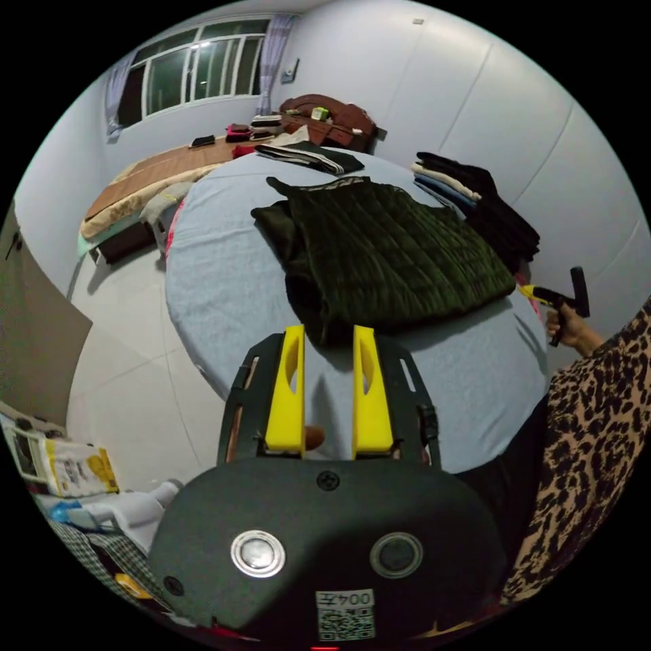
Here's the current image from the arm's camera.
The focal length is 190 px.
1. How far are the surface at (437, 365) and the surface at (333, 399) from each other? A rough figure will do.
Approximately 8 inches.
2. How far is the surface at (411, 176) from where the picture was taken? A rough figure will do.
I'd say 33 inches.
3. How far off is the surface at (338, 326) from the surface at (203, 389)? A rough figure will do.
approx 42 inches
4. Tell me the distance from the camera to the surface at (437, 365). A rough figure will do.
12 inches or so.
